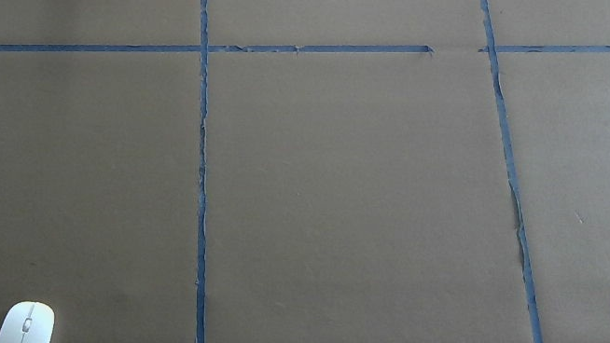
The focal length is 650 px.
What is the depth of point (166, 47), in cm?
89.7
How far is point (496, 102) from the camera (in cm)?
86.8
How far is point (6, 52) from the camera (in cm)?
89.3
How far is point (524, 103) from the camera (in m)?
0.873
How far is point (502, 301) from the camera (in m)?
0.784
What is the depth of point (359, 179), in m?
0.833
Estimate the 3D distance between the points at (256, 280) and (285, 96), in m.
0.246
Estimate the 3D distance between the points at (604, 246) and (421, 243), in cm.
22.7
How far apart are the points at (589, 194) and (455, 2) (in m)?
0.312
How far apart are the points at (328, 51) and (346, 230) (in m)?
0.248
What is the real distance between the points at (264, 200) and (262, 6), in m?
0.284
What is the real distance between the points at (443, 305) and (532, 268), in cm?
11.9
